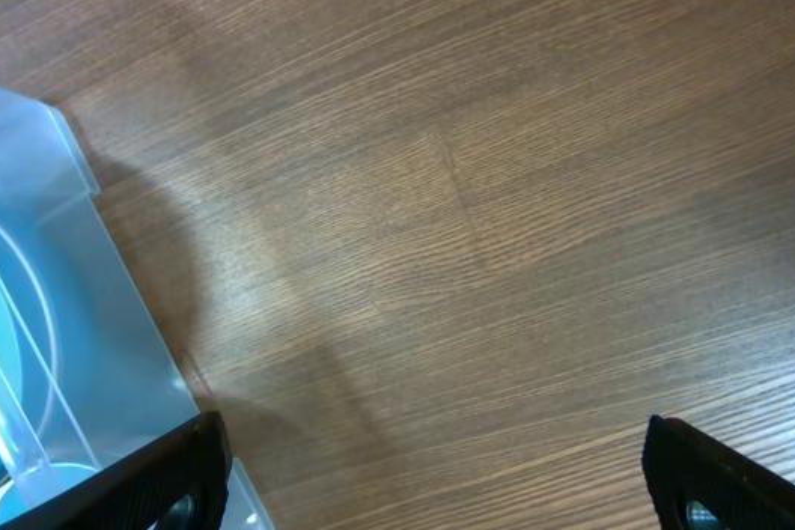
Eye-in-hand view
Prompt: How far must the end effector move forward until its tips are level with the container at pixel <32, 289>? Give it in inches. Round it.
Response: 6in

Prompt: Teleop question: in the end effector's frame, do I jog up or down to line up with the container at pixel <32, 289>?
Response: down

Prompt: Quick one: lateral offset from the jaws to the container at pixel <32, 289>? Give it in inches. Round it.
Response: left: 9in

